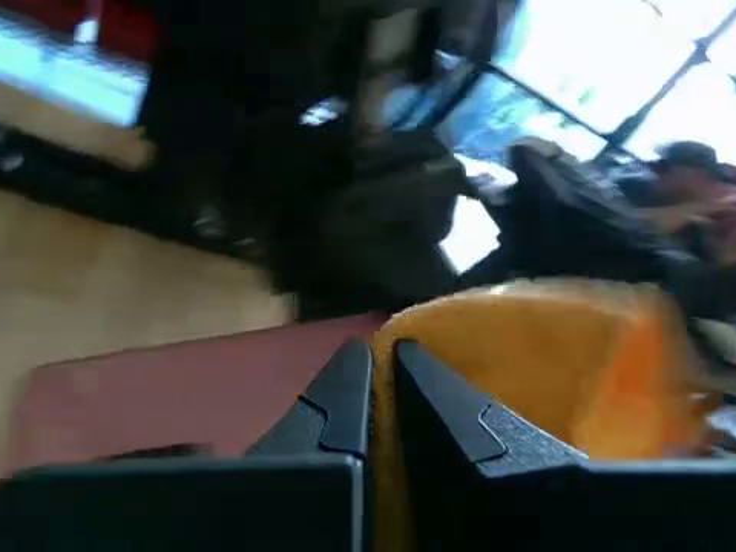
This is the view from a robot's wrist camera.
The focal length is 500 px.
Along the camera's viewing axis, the point at <657, 189> is 1.8 metres out.
The z-distance from the camera to the point at <629, 278> is 1.0 metres.
Looking at the point at <0, 325> and the point at <604, 42>, what sits nearer the lens is the point at <0, 325>.
The distance from the camera to the point at <618, 132> is 3.0 metres.
The actual distance between the point at <0, 325> and the point at <565, 97> is close to 3.2 metres.
Along the viewing axis, the point at <565, 97> lies beyond the point at <341, 296> by 2.8 metres.
The distance of the point at <341, 296> from the point at <657, 189> is about 1.9 metres.
